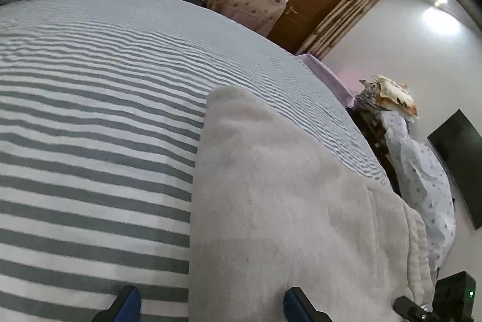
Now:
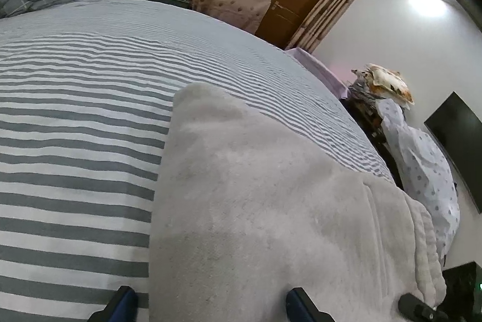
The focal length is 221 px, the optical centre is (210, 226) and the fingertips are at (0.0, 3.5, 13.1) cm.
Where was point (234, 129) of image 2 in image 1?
[263, 129]
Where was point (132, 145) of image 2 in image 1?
[169, 133]
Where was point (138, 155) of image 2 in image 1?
[174, 142]
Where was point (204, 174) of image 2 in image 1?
[238, 164]
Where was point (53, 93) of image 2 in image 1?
[91, 77]
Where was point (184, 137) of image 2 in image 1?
[222, 130]
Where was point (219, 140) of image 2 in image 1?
[251, 136]
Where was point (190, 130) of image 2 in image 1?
[227, 125]
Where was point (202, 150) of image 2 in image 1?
[237, 144]
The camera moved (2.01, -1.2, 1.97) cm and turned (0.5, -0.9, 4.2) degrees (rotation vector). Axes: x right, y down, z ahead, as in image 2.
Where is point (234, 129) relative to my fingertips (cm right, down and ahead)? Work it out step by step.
In image 1: (263, 129)
Lens distortion: too large to triangulate
Estimated depth ≈ 13.1 cm
Right of the camera ≈ 1.5 cm
Down from the camera ≈ -6.2 cm
Offset = (right, down, depth) − fingertips = (1.5, -6.2, 13.1) − (0.0, 3.5, 13.1) = (1.5, -9.7, 0.0) cm
If I closed now, would that point be between the fingertips? no
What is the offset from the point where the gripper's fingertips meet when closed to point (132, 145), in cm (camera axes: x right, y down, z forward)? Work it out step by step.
In image 1: (169, 133)
Lens distortion: too large to triangulate
Estimated depth ≈ 14.2 cm
Right of the camera ≈ -5.5 cm
Down from the camera ≈ -5.7 cm
Offset = (right, down, depth) − fingertips = (-5.5, -5.7, 14.2) − (0.0, 3.5, 13.1) = (-5.5, -9.2, 1.1) cm
If I closed now, would that point be between the fingertips? no
